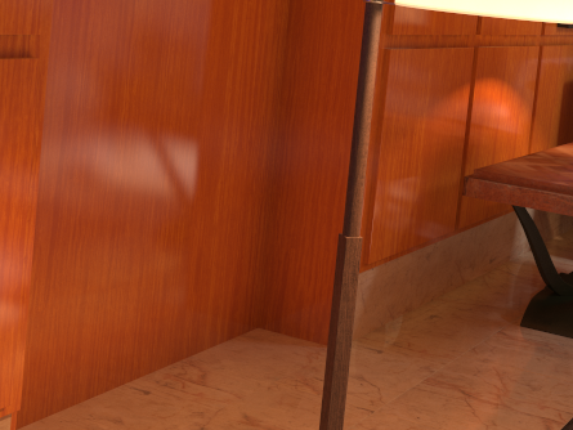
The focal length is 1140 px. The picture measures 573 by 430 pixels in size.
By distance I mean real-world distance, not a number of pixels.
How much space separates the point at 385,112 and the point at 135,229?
97cm

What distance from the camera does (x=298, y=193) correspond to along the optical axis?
402 cm

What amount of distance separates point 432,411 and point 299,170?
977 mm

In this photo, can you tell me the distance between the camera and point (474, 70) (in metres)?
4.54

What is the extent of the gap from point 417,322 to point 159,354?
1.11 m

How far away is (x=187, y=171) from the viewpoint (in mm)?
3630

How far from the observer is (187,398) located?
3500 mm

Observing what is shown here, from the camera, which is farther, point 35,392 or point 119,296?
point 119,296

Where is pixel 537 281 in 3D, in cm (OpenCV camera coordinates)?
(112, 30, 510)

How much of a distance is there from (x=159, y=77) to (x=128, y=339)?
78 cm

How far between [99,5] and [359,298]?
4.93ft

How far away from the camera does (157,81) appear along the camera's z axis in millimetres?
3412

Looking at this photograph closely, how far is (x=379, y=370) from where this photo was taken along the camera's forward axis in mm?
3835

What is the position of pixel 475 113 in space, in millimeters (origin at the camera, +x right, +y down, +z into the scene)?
(770, -407, 4609)

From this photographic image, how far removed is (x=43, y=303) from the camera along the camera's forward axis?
320 cm

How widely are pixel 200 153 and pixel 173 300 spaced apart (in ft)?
1.52

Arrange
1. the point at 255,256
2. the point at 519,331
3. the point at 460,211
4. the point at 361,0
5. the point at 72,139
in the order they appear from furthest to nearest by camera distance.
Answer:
the point at 460,211, the point at 519,331, the point at 255,256, the point at 361,0, the point at 72,139

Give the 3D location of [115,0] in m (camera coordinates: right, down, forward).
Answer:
(-0.47, -0.59, 3.18)

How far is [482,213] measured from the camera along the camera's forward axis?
4870 millimetres

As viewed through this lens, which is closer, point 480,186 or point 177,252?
point 177,252

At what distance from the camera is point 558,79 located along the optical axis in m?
5.46

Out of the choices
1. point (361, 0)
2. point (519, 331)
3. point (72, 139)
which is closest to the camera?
point (72, 139)

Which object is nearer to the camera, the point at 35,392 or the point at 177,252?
the point at 35,392
